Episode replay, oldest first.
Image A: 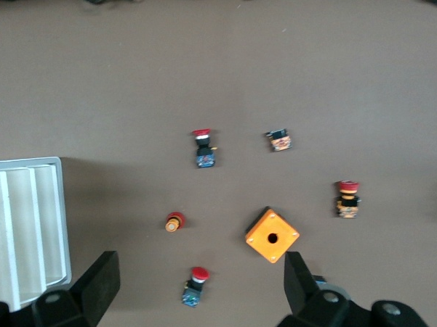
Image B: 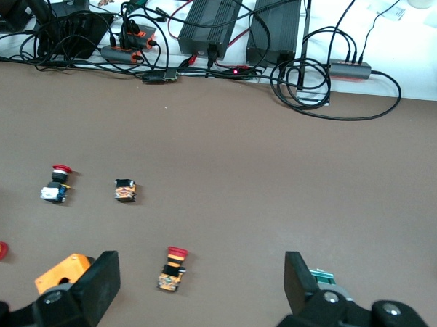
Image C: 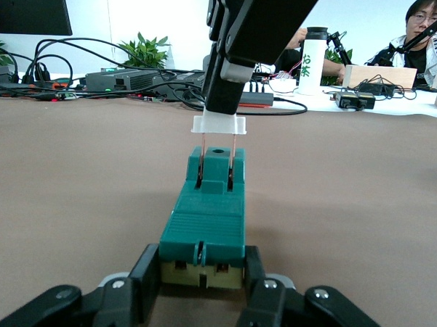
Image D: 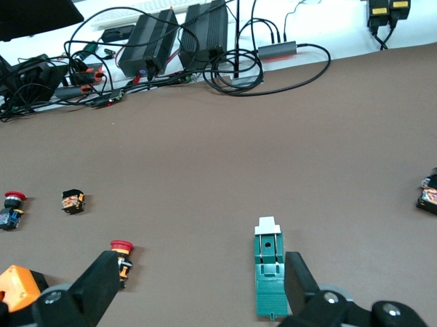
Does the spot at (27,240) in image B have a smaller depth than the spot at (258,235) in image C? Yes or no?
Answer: No.
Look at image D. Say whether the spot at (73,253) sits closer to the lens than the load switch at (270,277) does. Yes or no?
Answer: No.
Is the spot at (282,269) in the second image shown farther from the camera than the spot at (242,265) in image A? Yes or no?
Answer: No.
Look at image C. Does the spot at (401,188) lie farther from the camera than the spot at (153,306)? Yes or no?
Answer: Yes.
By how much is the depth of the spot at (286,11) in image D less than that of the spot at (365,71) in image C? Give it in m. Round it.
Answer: 0.30 m.
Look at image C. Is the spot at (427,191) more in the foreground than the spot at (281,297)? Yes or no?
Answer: No.
